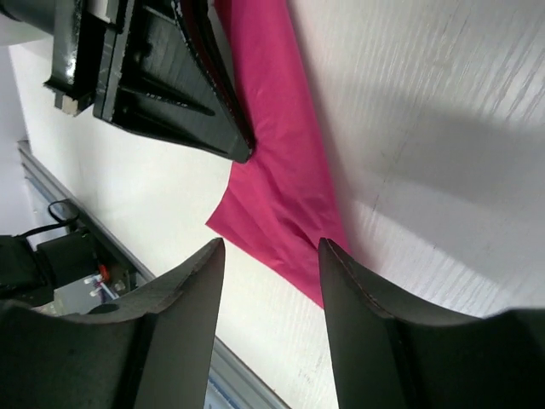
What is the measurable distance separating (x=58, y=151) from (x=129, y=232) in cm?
19.9

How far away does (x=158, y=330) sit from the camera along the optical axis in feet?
0.22

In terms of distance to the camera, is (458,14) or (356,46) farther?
(356,46)

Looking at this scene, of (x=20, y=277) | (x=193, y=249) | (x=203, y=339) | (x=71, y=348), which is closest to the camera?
(x=71, y=348)

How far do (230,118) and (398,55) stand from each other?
8.9 cm

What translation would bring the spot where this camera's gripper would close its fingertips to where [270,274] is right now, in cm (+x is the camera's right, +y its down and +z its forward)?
(-0.1, 2.9, 8.7)

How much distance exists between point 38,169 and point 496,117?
2.152 ft

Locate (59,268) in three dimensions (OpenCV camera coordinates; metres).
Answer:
(-0.263, 0.073, 0.404)

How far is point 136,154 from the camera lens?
31.8cm

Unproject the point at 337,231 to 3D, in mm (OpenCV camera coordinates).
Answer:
(35, 12, 180)

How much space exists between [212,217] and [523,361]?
229 millimetres

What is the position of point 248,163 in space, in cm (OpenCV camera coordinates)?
(-1.6, -2.9, 20.9)

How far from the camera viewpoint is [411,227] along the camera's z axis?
158 mm

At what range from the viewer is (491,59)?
120 millimetres

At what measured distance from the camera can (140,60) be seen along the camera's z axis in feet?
0.55

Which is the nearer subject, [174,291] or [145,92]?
[174,291]

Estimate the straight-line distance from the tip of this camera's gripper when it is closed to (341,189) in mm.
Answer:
55

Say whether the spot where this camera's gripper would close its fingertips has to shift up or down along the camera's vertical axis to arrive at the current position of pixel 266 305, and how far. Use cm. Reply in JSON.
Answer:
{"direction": "down", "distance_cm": 5.4}

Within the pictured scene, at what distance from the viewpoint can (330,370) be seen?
0.22 m

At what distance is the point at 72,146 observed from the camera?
42.8 cm

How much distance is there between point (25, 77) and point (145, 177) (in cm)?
32.2

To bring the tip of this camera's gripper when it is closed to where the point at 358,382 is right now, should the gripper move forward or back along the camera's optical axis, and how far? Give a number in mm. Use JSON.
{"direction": "back", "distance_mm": 67}

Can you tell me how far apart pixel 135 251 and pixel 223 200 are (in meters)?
0.20

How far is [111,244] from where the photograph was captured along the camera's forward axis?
1.392 ft

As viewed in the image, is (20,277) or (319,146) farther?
(20,277)

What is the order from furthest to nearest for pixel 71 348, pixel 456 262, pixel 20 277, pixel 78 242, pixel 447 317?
1. pixel 78 242
2. pixel 20 277
3. pixel 456 262
4. pixel 447 317
5. pixel 71 348

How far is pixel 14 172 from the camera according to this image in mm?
625
